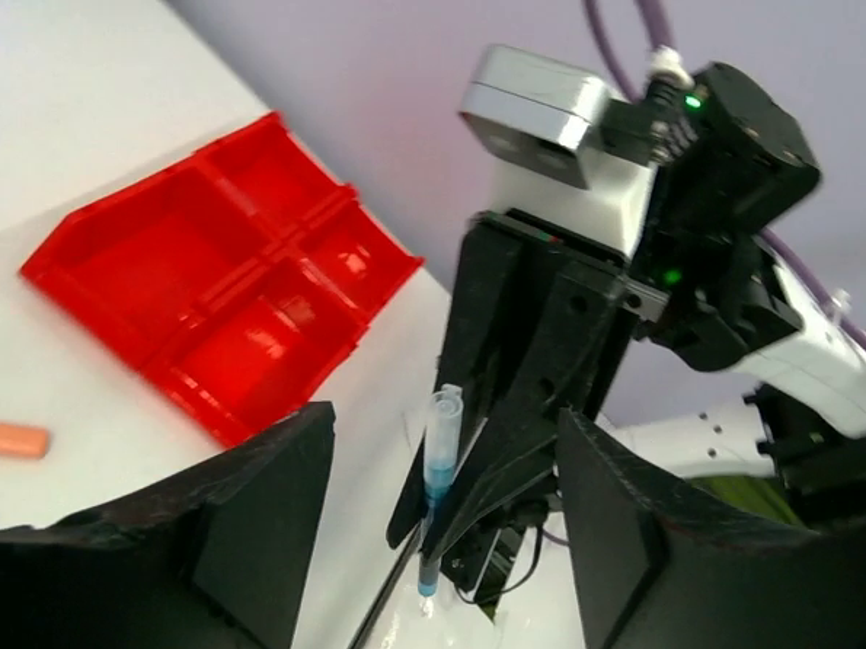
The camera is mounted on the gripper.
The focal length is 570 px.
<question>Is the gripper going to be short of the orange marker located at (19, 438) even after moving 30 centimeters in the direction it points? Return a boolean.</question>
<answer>False</answer>
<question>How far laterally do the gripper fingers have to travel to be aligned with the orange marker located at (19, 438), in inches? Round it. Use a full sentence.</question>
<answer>Relative to the jaws, the side-to-side position of the orange marker located at (19, 438) is 13 inches left.</answer>
